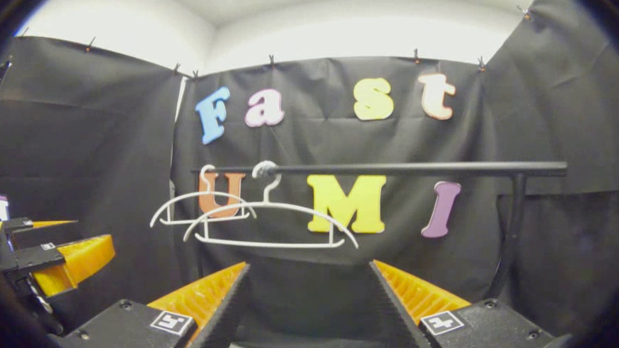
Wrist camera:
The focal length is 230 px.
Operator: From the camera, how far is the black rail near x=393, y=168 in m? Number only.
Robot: 0.28
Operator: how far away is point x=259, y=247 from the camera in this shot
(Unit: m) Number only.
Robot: 1.01
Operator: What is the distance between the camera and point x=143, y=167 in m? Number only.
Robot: 1.01
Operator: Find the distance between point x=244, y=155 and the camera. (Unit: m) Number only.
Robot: 1.14
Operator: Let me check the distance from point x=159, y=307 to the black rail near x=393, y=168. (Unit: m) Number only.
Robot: 0.29
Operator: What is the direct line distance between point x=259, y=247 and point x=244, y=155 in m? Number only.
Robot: 0.53
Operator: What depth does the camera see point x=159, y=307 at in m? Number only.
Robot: 0.08
